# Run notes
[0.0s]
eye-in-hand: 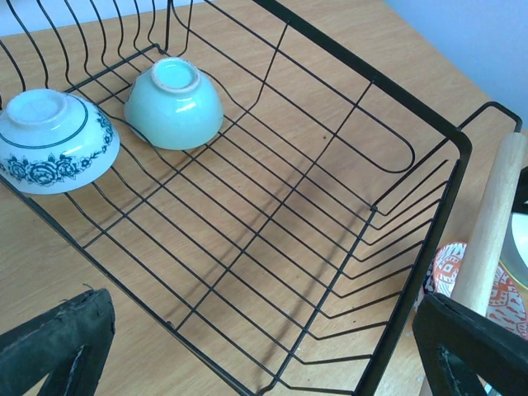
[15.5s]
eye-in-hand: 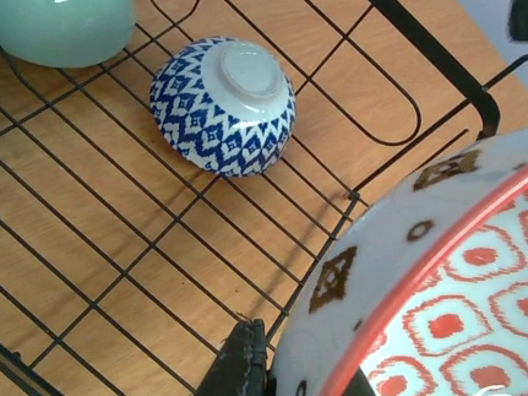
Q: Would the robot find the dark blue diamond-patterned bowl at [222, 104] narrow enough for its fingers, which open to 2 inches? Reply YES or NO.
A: NO
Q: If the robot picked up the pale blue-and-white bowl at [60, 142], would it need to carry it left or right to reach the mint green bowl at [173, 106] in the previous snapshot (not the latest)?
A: right
